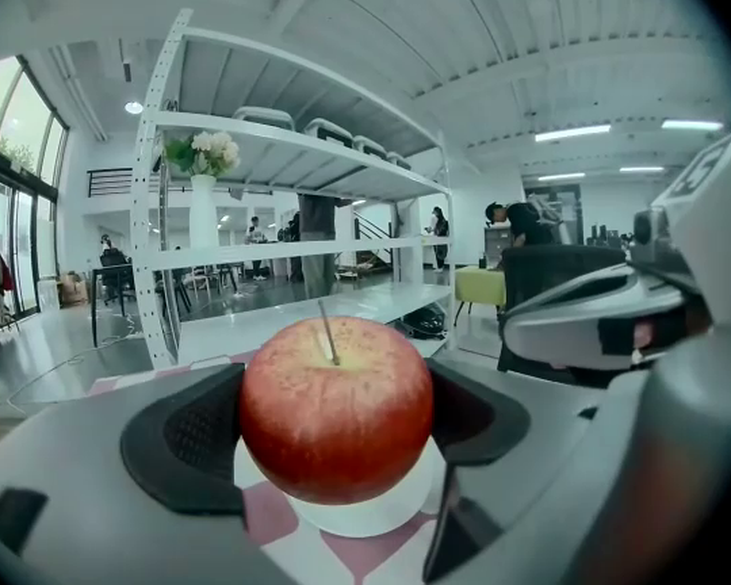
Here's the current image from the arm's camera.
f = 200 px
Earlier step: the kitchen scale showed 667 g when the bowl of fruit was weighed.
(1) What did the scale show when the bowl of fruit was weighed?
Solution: 667 g
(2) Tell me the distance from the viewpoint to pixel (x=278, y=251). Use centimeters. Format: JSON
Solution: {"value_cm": 62.9}
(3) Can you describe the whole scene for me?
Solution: A gripper holds a red apple above a white dish on a pink and white patterned surface. Behind it is a white metal shelving unit with a vase of flowers and some containers. Several people, chairs and tables are visible in the large, bright indoor space beyond.
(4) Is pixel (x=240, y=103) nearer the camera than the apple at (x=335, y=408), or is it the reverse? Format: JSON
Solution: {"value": "apple at (x=335, y=408)"}
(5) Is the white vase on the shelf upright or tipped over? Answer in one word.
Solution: Upright
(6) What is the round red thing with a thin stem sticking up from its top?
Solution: It is an apple.
